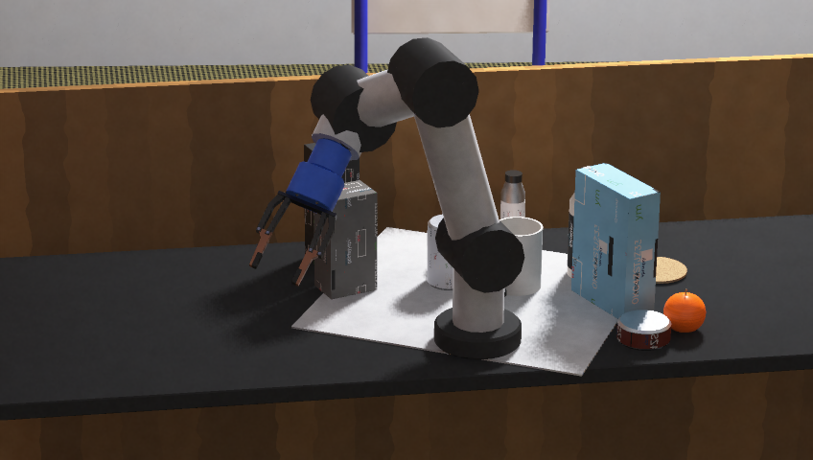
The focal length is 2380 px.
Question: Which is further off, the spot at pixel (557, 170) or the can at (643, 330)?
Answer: the spot at pixel (557, 170)

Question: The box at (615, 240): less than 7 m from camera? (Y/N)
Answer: Y

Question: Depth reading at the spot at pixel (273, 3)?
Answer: 6.9 m

